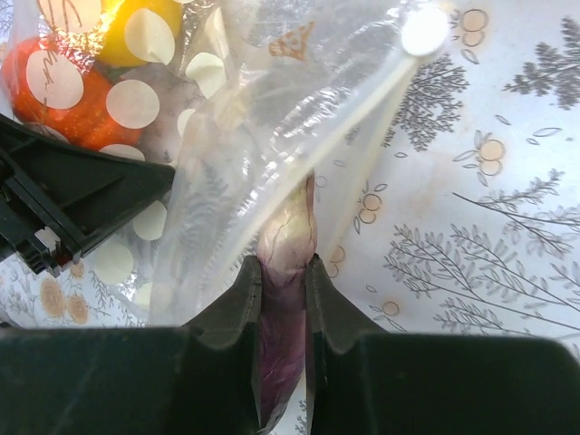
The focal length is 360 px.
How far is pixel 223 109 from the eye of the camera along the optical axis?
0.22 meters

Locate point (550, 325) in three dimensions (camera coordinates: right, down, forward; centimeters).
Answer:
(11.8, 4.7, 16.0)

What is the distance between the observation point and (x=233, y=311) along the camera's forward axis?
9.0 cm

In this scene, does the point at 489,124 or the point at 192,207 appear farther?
the point at 192,207

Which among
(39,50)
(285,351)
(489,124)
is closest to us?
(285,351)

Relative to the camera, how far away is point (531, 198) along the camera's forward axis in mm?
158

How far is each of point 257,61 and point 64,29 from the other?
10.4 centimetres

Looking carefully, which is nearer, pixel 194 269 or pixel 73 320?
pixel 194 269

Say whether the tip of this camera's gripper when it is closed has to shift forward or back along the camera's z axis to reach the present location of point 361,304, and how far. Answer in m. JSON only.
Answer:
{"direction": "forward", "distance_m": 0.051}

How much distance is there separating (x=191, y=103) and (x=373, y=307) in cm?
17.2

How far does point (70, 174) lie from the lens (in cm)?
19.8

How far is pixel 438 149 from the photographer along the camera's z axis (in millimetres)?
174

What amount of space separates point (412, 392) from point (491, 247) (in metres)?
0.16

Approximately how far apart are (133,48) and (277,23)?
0.08m

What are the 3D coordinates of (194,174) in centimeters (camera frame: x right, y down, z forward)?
(-6.3, -3.1, 23.5)

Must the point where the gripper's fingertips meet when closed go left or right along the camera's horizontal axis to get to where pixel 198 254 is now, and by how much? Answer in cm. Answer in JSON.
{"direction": "left", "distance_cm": 6.1}

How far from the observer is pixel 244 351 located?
6.2cm

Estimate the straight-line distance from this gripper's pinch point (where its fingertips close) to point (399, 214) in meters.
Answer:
0.07

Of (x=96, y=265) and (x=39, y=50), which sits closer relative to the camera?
(x=39, y=50)

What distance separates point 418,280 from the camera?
0.605ft

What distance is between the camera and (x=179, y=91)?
9.16 inches

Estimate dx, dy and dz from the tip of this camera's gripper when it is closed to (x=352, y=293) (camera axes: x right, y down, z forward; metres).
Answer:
(0.036, 0.021, 0.053)

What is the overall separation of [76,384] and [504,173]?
0.18 m

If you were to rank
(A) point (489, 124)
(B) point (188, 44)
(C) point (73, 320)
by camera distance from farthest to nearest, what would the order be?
(C) point (73, 320)
(B) point (188, 44)
(A) point (489, 124)

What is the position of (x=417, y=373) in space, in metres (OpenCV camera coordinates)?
(0.011, 0.014, 0.032)

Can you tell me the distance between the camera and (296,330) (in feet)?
0.42

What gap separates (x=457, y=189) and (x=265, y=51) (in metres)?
0.13
